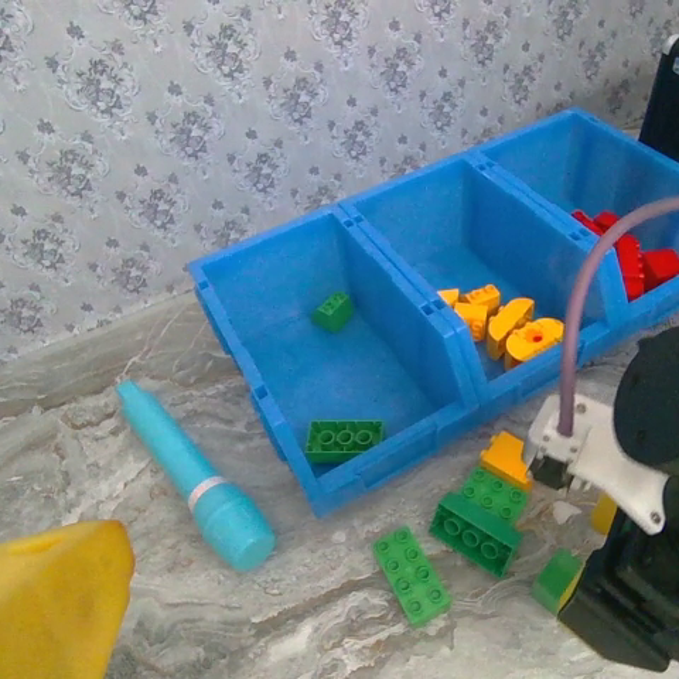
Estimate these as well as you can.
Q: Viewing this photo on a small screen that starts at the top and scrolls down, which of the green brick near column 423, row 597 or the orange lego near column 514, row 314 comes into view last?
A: The green brick.
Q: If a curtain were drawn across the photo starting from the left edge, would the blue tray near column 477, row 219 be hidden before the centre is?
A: No.
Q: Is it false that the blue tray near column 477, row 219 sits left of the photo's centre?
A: Yes.
